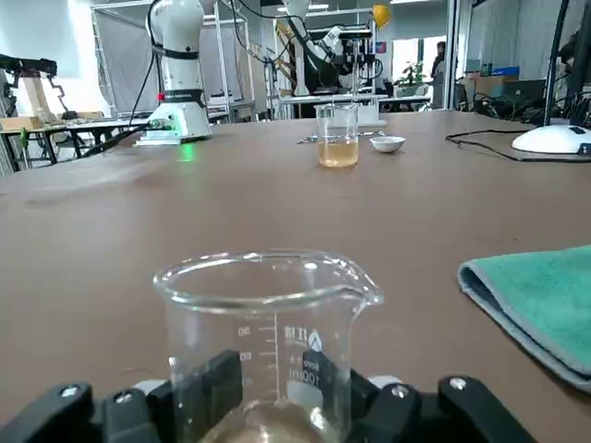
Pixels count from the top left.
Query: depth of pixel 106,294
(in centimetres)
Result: About 25.0 centimetres from the camera.
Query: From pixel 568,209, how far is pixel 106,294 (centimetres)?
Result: It's about 42.3 centimetres.
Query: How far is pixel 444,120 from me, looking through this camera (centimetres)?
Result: 121.7 centimetres.
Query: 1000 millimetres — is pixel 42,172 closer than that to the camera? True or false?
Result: true
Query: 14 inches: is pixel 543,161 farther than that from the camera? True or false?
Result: true
